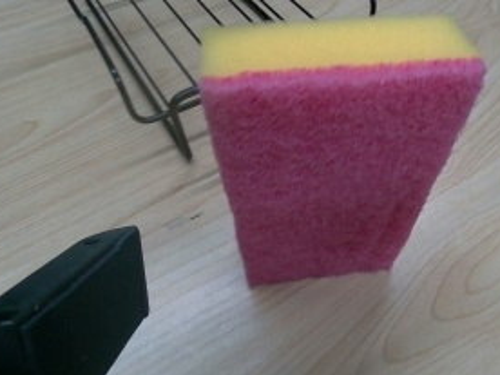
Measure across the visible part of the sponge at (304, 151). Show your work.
Actual size: about 6.5 cm
Opposite edges: (218, 158), (455, 139)
Size in the image = sqrt((455 - 218)^2 + (158 - 139)^2) = 238 px
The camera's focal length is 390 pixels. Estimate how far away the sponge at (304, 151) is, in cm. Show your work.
Distance from the camera = focal length * actual size / size in the image = 390 * 6.5 / 238 = 10.7 cm
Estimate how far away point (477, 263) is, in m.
0.189
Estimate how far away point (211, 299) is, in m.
0.177
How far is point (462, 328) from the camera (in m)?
0.172
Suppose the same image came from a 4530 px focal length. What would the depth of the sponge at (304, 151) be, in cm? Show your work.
Distance from the camera = focal length * actual size / size in the image = 4530 * 6.5 / 238 = 123.7 cm
